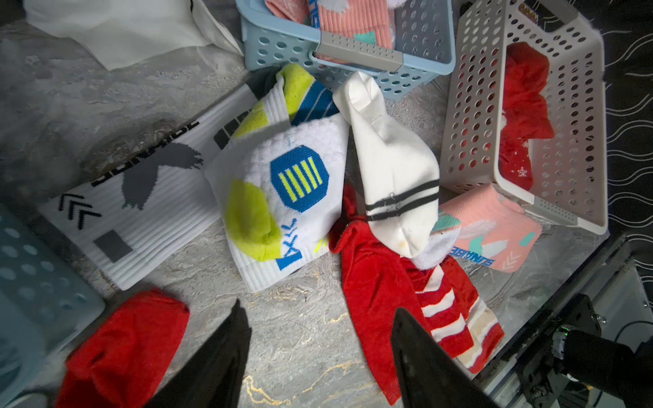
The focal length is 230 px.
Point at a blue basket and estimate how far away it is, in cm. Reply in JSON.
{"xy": [280, 41], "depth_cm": 19.9}
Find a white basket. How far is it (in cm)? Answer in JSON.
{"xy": [565, 199], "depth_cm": 32.9}
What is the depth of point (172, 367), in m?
0.192
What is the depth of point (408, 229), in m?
0.204
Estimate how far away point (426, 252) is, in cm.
22.2
